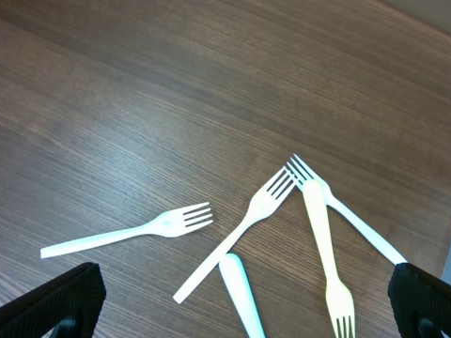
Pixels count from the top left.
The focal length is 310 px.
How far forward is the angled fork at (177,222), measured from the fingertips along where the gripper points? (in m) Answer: 0.183
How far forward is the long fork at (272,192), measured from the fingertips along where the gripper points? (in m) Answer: 0.213
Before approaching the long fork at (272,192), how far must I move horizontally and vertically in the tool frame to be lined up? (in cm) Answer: right: 2.6, down: 9.5
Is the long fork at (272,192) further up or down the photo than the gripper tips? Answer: Up.
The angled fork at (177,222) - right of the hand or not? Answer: No.
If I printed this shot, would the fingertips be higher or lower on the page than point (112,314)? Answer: Higher.
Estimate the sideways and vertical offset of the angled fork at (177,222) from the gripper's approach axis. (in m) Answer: left: 0.073, down: 0.111
